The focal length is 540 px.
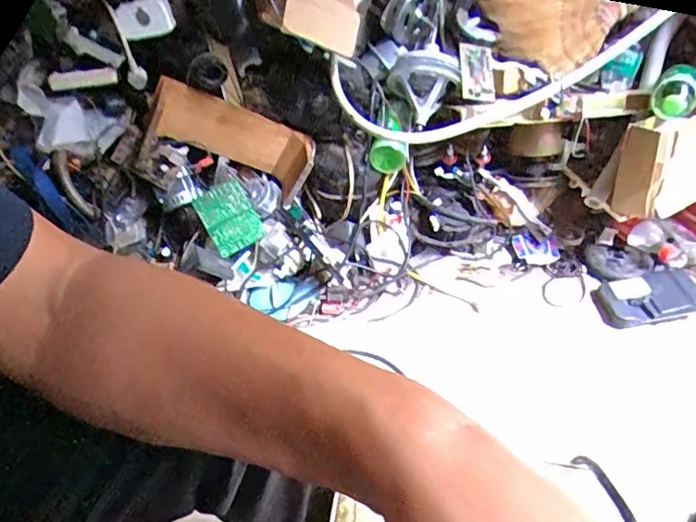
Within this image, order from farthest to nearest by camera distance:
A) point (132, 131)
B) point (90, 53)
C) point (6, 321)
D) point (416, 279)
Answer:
point (416, 279) → point (132, 131) → point (90, 53) → point (6, 321)

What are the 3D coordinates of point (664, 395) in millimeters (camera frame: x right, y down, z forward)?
(613, 261, 1054)

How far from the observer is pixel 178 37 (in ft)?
3.340

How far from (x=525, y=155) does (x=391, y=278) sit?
35.4 centimetres

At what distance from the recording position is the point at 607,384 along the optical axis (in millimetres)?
1087

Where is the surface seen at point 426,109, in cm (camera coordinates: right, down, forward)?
(14.5, -28.1, 100.8)

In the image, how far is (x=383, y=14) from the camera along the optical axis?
1002 millimetres

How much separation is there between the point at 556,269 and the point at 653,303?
18.3cm

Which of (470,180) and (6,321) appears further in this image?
(470,180)

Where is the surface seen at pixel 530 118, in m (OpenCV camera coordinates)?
(0.319, -0.248, 0.948)

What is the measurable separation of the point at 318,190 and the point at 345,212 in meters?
0.070

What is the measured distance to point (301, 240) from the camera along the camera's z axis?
103.4 cm

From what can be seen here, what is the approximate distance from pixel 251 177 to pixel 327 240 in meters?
0.198

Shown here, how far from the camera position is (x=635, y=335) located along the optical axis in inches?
40.55

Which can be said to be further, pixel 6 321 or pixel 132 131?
pixel 132 131

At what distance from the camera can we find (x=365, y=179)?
1054 millimetres

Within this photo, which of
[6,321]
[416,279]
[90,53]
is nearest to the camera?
[6,321]

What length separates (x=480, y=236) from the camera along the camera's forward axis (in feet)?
3.561

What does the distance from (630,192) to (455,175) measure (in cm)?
32.1

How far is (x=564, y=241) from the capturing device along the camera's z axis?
112.0 cm

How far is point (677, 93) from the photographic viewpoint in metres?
0.925

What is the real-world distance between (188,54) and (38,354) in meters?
0.871
